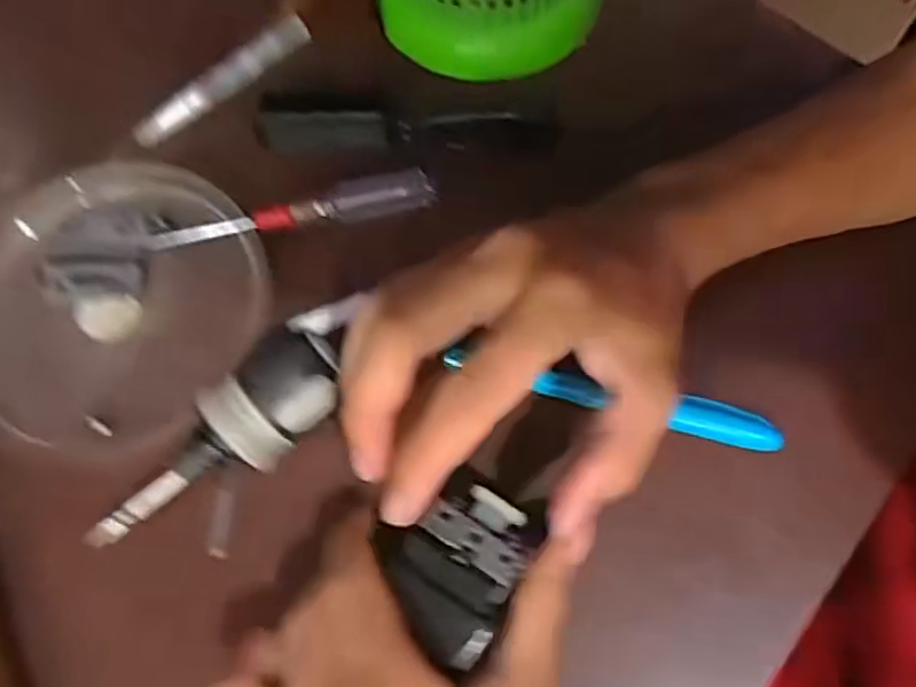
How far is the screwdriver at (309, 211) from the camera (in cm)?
31.3
